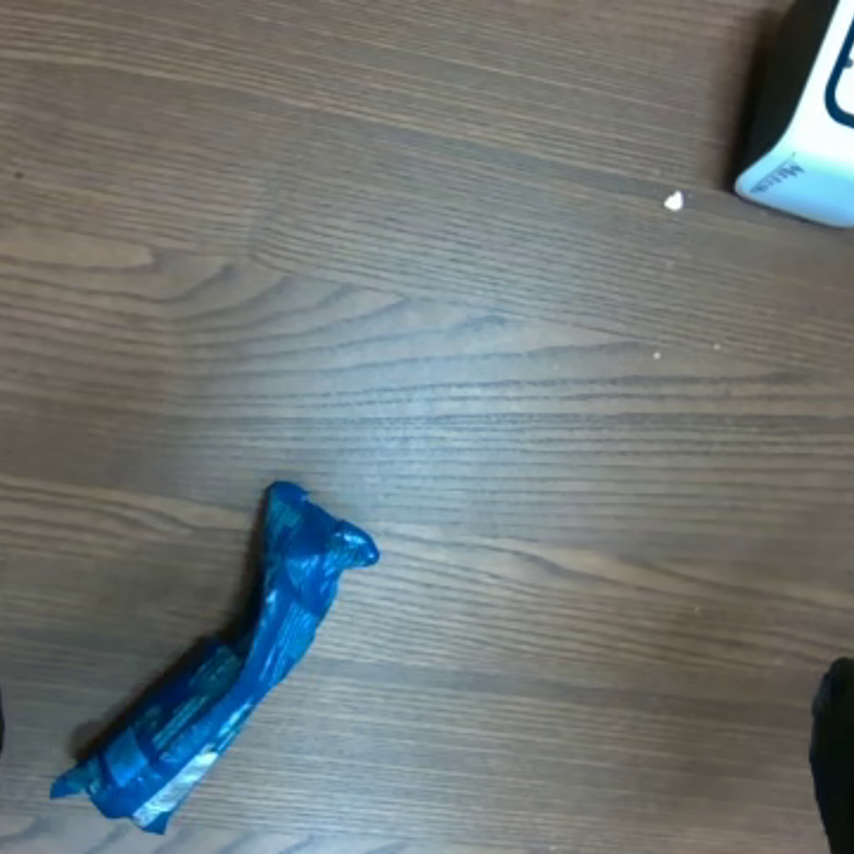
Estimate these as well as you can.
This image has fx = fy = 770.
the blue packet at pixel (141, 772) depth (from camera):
0.34 m
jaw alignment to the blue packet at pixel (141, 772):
left by 0.11 m, then down by 0.22 m
